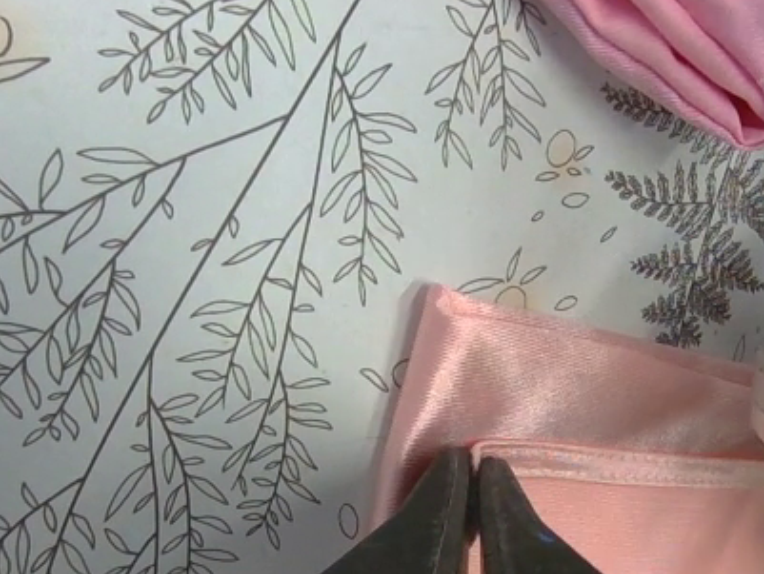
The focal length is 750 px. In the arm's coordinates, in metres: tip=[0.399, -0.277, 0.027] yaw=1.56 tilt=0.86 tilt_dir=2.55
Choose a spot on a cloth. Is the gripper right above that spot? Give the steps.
Cloth: at (688, 8)
Where the gripper would land: (458, 465)
Gap right in the picture ≈ 0.031 m
Gap up in the picture ≈ 0.086 m
Picture right, in the arm's axes = (cos(yaw), sin(yaw)) = (cos(1.56), sin(1.56)) = (0.011, 1.000)
Picture up, in the arm's axes = (-sin(yaw), cos(yaw)) = (-1.000, 0.011)
Move = gap right × picture right + gap up × picture up = 0.031 × (0.011, 1.000) + 0.086 × (-1.000, 0.011) = (-0.086, 0.032) m
New position = tip + move = (0.399, -0.277) + (-0.086, 0.032) = (0.313, -0.245) m
Distance to move = √((-0.086)² + 0.032²) = 0.092 m
Lined up (within 0.02 m)? 0.092 ≥ 0.02, so no
